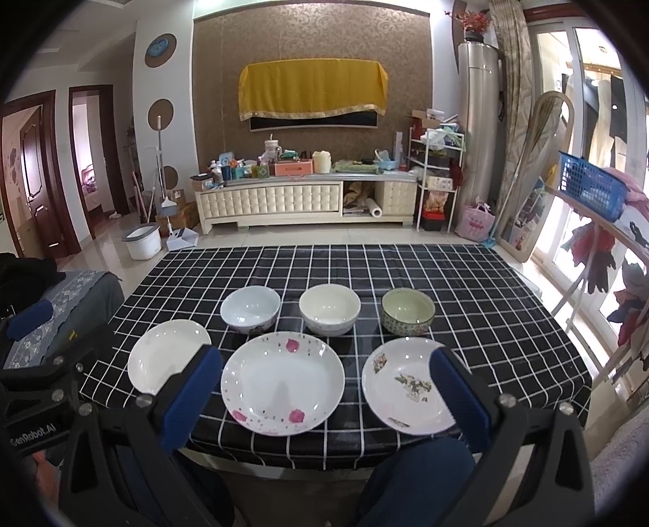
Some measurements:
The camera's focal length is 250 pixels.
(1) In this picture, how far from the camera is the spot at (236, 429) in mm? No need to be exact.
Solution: I'd say 291 mm.
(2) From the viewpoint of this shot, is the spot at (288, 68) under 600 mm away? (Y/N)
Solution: N
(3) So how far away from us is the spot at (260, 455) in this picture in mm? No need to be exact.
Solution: 279 mm from the camera.
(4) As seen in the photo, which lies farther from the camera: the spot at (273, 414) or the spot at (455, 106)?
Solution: The spot at (455, 106) is the more distant one.
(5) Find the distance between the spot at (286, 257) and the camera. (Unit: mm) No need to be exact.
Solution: It's 698 mm away.
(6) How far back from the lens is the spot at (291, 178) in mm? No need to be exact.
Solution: About 1677 mm from the camera.
